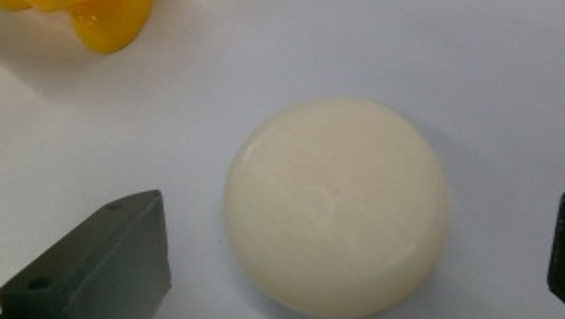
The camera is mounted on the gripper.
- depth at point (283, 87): 0.185 meters
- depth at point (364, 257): 0.115 meters
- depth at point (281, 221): 0.123 meters
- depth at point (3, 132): 0.198 meters
